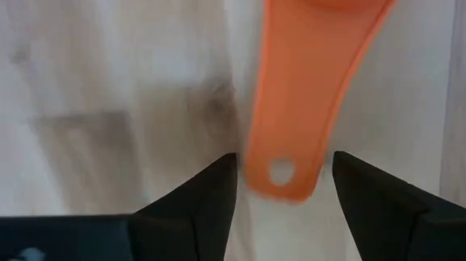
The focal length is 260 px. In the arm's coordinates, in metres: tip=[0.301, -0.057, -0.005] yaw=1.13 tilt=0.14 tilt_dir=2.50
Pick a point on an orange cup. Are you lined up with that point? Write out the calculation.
Orange cup: at (298, 124)
Going straight down, the gripper lands at: (284, 161)
Error right in the picture ≈ 0.005 m
Error up in the picture ≈ 0.017 m
Picture right, in the arm's axes = (cos(yaw), sin(yaw)) = (cos(1.13), sin(1.13)) = (0.427, 0.904)
Picture up, in the arm's axes = (-sin(yaw), cos(yaw)) = (-0.904, 0.427)
Move = error right · picture right + error up · picture up = 0.005 · (0.427, 0.904) + 0.017 · (-0.904, 0.427) = (-0.013, 0.012) m
Target = tip + move = (0.301, -0.057) + (-0.013, 0.012) = (0.288, -0.045) m
Distance to move = √((-0.013)² + 0.012²) = 0.018 m
Lined up (within 0.02 m)? 0.018 < 0.02, so yes
